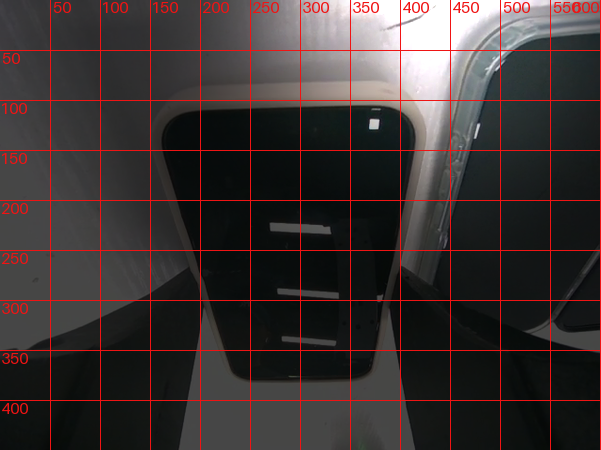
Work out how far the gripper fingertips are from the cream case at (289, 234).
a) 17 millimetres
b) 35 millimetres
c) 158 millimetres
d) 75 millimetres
b)
